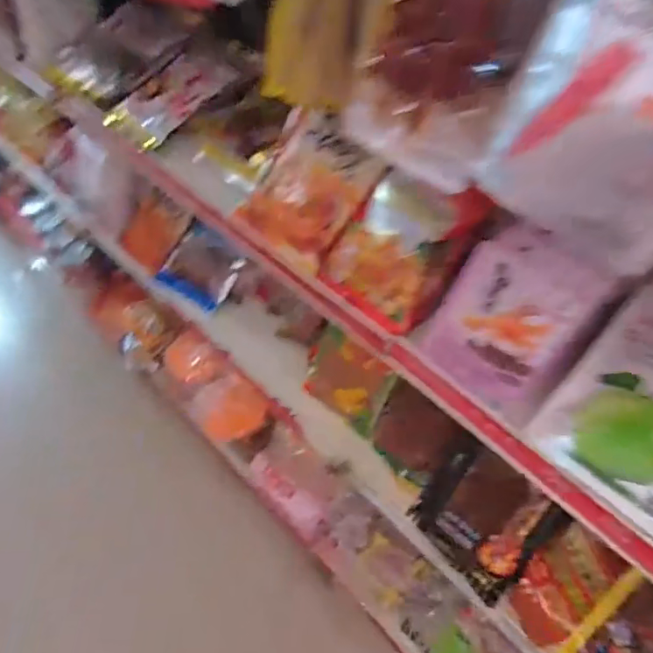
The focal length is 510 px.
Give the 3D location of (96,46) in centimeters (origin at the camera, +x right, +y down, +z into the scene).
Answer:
(-46.6, -56.7, 102.6)

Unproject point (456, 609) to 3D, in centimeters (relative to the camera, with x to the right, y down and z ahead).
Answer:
(25.0, 54.5, 97.3)

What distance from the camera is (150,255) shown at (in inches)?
48.57

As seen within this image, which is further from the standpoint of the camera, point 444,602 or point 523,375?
point 444,602

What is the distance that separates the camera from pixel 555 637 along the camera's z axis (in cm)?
75.9

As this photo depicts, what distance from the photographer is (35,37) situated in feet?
3.315

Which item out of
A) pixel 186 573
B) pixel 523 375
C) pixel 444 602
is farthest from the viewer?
pixel 186 573

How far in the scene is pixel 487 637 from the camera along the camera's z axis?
0.934 m

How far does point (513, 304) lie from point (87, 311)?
1739 millimetres

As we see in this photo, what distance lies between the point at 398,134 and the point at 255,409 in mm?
765

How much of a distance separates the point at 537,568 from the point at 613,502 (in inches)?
12.74

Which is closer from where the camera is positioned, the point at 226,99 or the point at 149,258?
the point at 226,99

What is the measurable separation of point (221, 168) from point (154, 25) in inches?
14.54

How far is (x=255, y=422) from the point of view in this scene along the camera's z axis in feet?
3.679

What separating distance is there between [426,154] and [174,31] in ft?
2.857

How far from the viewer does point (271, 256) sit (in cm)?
74.8

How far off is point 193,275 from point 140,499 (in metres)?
1.123

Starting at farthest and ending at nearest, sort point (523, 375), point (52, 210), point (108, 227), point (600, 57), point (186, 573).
point (186, 573), point (52, 210), point (108, 227), point (523, 375), point (600, 57)

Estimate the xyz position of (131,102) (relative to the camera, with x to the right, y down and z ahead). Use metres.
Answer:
(-0.375, -0.431, 0.973)

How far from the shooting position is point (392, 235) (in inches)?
26.64

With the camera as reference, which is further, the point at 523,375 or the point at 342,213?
the point at 342,213

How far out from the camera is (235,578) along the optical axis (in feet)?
5.728

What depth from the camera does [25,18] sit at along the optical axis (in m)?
0.984
